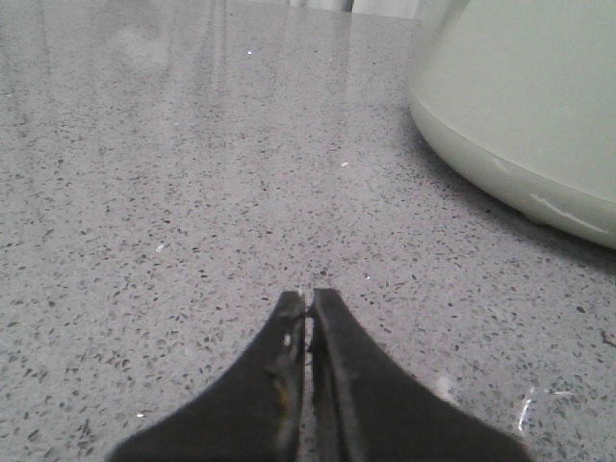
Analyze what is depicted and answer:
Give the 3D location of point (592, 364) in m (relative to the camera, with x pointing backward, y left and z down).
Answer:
(-0.174, -0.103, 0.055)

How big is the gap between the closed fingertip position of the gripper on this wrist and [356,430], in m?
0.060

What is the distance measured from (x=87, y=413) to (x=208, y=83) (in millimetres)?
271

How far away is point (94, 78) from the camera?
0.346 m

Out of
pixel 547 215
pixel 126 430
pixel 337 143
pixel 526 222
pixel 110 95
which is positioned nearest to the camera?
pixel 126 430

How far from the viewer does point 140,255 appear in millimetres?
197

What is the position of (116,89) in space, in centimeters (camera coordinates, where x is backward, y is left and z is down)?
(-33.3, 13.4, -8.5)

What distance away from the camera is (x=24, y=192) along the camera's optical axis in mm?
224

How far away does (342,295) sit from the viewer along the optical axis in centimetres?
19.0

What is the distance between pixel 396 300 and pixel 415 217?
62 millimetres

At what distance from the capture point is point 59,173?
240 millimetres

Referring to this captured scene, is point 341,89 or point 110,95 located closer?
point 110,95

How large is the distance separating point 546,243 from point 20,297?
0.227 metres

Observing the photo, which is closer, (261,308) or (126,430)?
(126,430)

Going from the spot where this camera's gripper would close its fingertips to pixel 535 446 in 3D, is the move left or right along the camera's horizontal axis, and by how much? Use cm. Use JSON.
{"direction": "right", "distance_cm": 7.0}

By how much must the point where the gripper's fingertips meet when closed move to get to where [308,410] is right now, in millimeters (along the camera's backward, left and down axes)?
(-34, 0, 30)

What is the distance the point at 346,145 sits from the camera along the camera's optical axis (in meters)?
0.297

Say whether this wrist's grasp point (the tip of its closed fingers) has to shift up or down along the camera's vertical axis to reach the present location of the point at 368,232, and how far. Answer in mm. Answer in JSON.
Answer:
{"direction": "up", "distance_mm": 23}

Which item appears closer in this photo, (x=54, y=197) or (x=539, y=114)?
(x=539, y=114)

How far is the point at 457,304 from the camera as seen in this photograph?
0.629ft

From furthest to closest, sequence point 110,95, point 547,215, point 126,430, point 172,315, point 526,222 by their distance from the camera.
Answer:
point 110,95, point 526,222, point 547,215, point 172,315, point 126,430

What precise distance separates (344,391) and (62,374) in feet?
0.386

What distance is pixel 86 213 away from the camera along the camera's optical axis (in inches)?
8.51

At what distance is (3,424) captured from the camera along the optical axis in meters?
0.135

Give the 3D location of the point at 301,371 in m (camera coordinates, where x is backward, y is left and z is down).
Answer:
(-0.087, 0.001, 0.029)

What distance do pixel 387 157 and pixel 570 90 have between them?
0.394ft

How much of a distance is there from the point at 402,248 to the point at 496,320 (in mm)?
50
